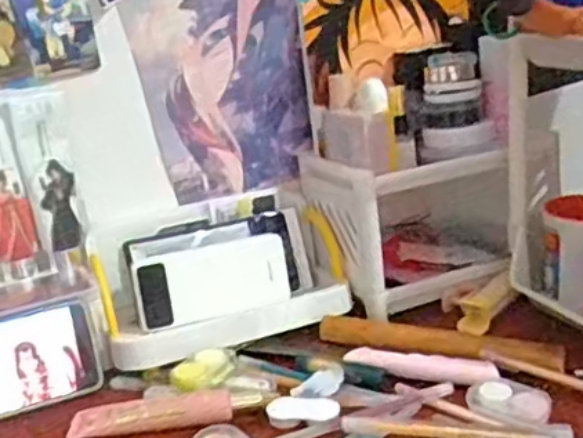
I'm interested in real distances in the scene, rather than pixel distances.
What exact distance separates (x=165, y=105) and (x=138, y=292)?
183 millimetres

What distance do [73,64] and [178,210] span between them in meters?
0.176

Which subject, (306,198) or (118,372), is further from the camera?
(306,198)

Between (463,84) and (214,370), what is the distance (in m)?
0.359

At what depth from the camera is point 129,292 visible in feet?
2.484

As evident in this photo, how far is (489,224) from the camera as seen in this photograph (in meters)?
0.857

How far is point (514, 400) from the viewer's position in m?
0.572

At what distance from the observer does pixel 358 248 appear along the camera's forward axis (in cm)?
72.6

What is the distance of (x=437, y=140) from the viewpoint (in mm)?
768

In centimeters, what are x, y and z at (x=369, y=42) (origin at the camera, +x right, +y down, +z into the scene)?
(8.1, -18.4, 79.3)

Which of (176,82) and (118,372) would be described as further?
(176,82)

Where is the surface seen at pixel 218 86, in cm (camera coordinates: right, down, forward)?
(-7.2, -13.2, 76.5)

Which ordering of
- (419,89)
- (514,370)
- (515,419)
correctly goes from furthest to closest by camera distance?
(419,89), (514,370), (515,419)

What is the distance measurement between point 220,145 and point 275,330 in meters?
0.204

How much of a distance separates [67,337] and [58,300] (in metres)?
0.033

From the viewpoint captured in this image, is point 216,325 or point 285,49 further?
point 285,49

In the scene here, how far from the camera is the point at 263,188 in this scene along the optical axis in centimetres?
80.9

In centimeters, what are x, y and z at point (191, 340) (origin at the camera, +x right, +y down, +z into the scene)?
(-8.7, 10.6, 67.7)

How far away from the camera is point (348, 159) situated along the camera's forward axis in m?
0.726

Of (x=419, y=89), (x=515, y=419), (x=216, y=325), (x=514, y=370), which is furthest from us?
(x=419, y=89)

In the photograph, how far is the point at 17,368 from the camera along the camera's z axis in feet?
2.111

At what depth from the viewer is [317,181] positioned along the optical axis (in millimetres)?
773

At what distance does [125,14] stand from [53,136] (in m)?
0.130
